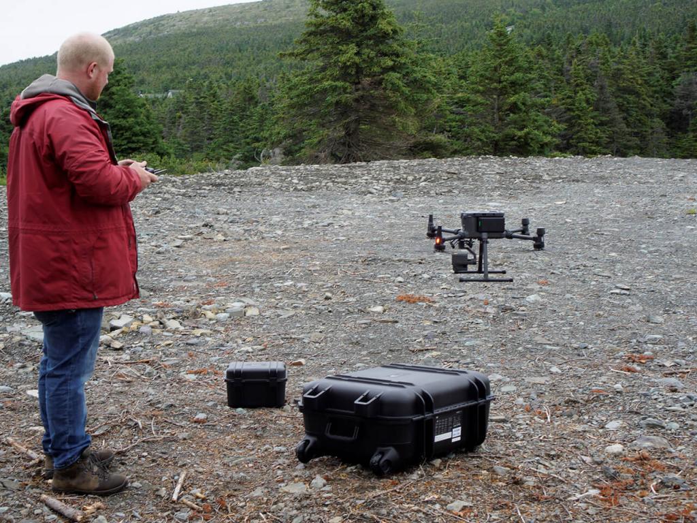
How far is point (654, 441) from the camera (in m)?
3.56
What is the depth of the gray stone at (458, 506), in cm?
292.4
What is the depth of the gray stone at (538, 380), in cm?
465.2
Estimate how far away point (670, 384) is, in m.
4.44
